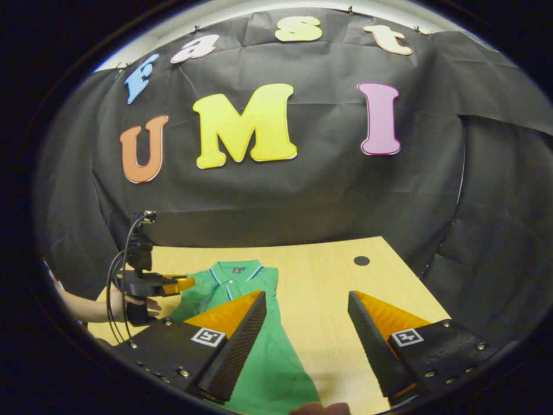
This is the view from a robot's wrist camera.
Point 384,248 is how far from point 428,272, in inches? 18.4 inches
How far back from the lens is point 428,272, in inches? 26.5 inches
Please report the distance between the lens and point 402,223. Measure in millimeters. 632 millimeters
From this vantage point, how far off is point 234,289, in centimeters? 47.6 centimeters
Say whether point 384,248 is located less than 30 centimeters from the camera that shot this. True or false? false
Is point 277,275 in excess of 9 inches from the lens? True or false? true
